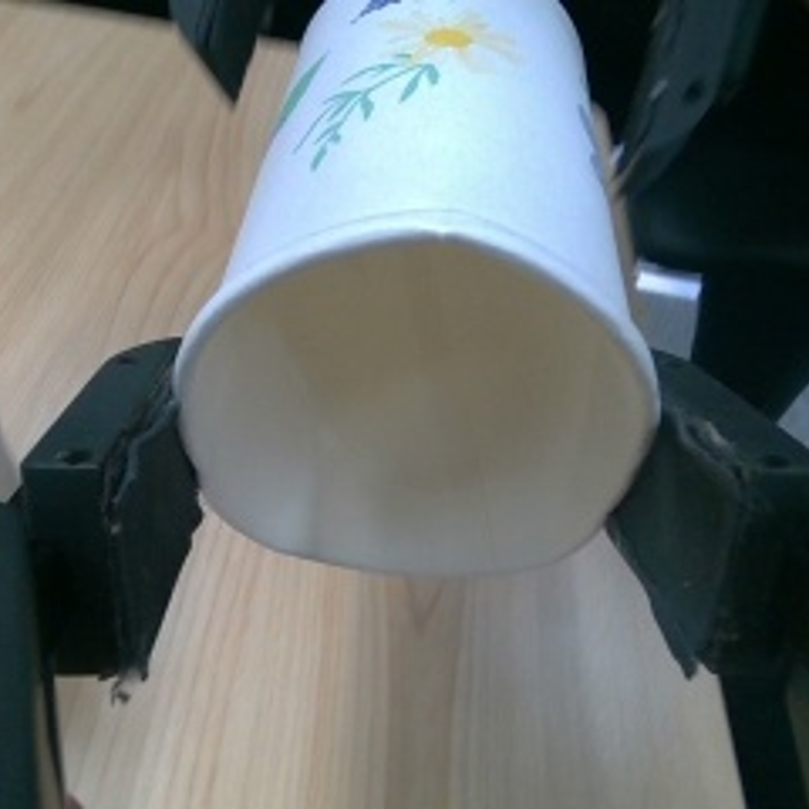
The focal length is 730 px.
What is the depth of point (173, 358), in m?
0.10
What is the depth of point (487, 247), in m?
0.07
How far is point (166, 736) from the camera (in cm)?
20.9
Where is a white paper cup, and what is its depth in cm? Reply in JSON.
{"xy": [412, 379], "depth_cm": 8.6}
